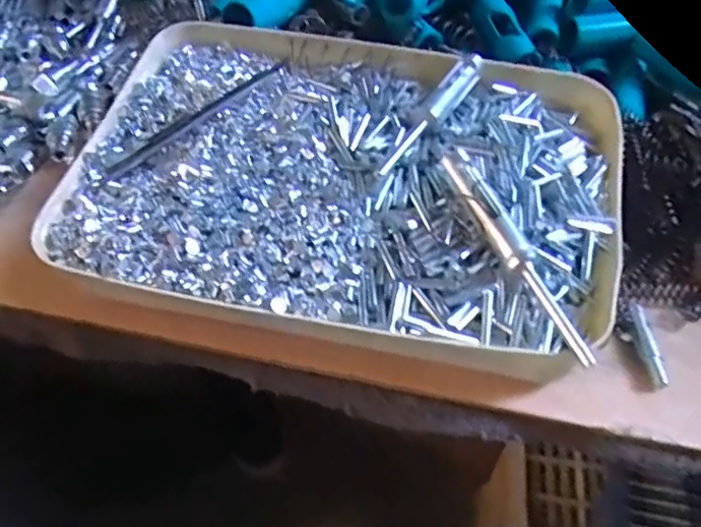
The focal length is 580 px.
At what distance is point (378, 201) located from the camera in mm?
338

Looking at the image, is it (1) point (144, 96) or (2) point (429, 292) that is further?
(1) point (144, 96)

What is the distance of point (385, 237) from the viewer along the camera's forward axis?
0.327 metres

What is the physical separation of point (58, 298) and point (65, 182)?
73 mm

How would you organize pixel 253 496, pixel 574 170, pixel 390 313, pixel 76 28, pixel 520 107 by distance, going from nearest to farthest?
pixel 390 313
pixel 574 170
pixel 520 107
pixel 76 28
pixel 253 496

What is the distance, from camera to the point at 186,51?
0.441 metres

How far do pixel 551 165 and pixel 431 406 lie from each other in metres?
0.161

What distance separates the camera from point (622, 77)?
18.53 inches

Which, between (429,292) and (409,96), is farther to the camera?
(409,96)

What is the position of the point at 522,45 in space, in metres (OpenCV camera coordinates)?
(0.135, -0.171, 0.458)

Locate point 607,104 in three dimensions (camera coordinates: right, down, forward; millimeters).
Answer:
(167, -103, 379)

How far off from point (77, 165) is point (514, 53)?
328mm

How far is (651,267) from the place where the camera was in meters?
0.367

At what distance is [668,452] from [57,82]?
1.724 ft

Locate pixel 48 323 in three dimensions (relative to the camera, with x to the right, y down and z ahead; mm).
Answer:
(-193, 38, 372)

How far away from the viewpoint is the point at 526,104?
1.327ft

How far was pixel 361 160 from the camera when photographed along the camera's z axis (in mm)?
356

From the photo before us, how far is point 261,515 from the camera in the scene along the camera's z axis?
802 millimetres

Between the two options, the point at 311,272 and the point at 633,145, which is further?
the point at 633,145

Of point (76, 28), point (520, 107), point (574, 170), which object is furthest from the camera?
point (76, 28)

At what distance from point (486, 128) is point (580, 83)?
7.8 cm

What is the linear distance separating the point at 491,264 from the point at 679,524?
0.338 m

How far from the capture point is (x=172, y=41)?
0.439 m
